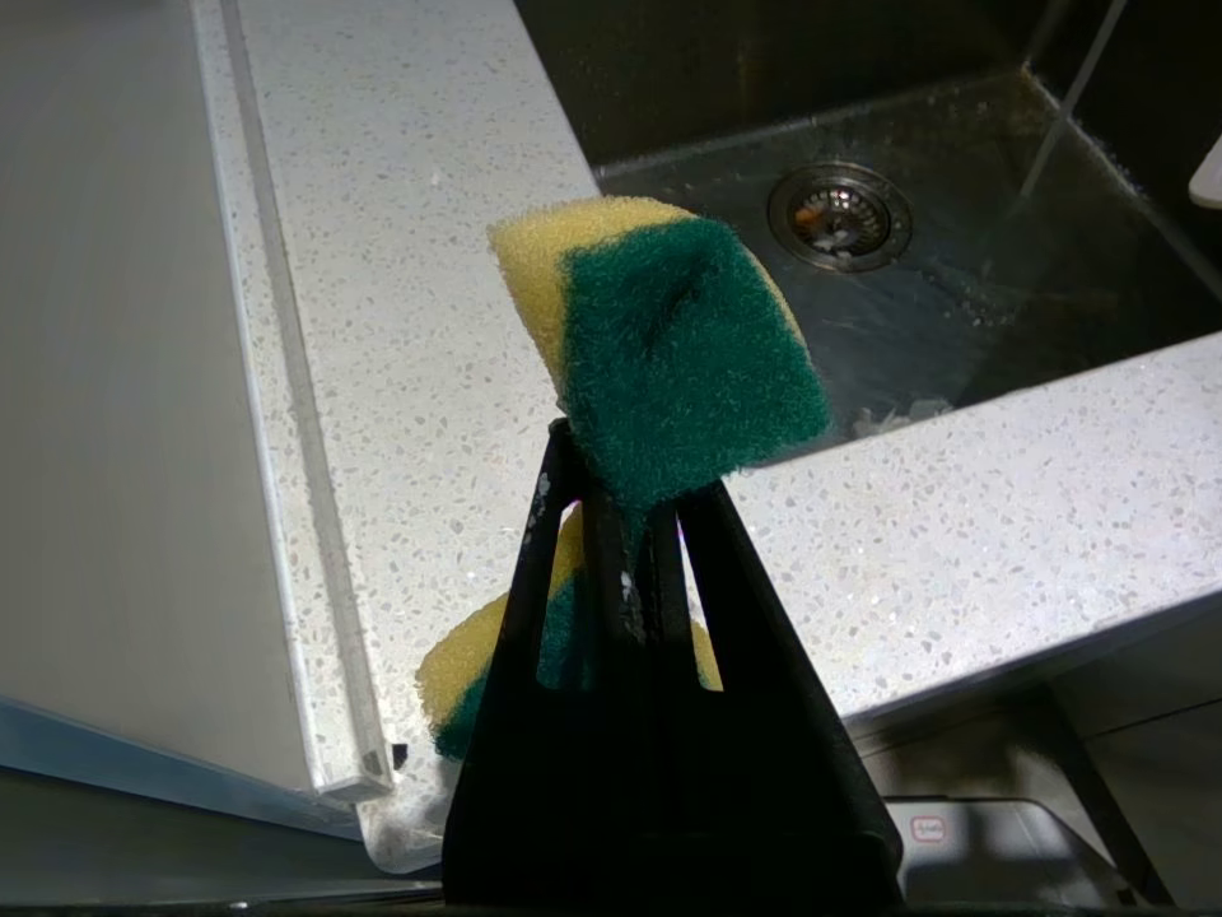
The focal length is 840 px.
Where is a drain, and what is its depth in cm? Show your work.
Pixel: (838, 212)
Opposite edges: (769, 217), (909, 217)
Span in pixels = 909 - 769 = 140 px
Real span ≈ 11.8 cm
Distance = focal length * real span / span in pixels = 840 * 11.8 / 140 = 70.8 cm
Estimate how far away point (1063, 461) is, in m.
0.33
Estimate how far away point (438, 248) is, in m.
0.40
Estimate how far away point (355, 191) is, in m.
0.42
